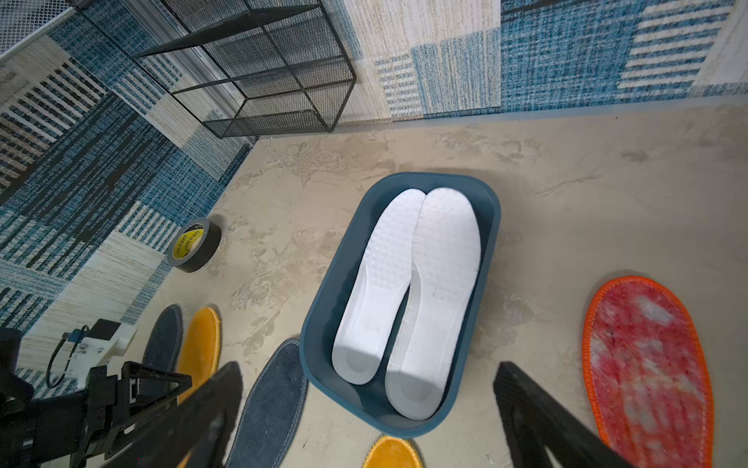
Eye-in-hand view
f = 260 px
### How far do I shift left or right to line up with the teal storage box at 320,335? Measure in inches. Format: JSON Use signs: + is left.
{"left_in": 2.2}

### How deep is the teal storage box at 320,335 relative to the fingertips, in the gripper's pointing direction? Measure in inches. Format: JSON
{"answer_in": 6.1}

